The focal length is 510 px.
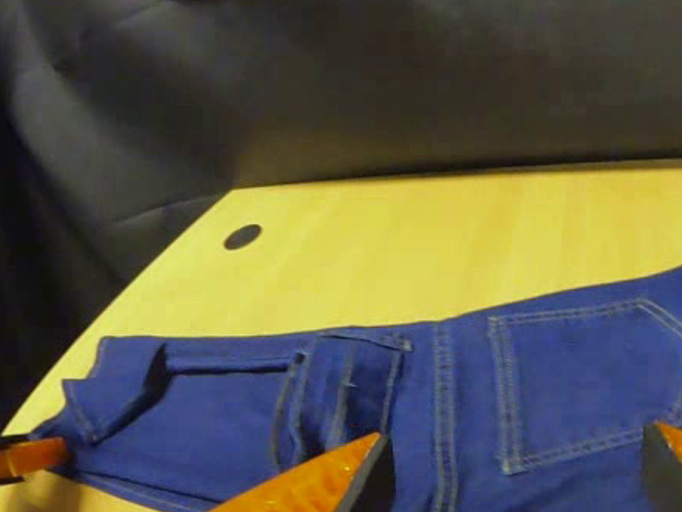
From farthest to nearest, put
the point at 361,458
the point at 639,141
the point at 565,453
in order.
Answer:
the point at 639,141, the point at 565,453, the point at 361,458

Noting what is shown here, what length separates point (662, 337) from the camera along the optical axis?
0.28 meters

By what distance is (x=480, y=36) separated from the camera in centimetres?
46.0

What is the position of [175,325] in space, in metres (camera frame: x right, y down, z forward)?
(-0.184, 0.081, 0.529)

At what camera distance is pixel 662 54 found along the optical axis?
0.40 m

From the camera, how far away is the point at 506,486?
238mm

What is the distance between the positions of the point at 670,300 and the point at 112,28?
750mm

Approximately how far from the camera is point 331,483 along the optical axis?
0.12 m

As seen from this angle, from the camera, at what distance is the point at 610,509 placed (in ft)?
0.66

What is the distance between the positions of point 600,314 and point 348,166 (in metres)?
0.40

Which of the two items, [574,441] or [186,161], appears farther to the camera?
[186,161]

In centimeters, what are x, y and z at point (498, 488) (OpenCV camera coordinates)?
(7.7, 14.2, 23.9)

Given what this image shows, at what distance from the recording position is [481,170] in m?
0.60

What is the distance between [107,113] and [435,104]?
1.648ft

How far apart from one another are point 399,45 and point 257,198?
0.35 m

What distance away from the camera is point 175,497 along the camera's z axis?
311mm

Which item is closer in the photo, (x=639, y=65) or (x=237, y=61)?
(x=639, y=65)

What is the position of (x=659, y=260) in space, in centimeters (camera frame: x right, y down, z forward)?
(25.8, 0.3, 35.8)

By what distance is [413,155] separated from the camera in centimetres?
59.2

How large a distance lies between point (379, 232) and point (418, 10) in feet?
0.89

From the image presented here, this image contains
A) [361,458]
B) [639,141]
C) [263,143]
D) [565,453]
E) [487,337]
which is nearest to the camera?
[361,458]

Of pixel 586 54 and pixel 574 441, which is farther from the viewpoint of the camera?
pixel 586 54

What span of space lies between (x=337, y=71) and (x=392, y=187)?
18.2 cm
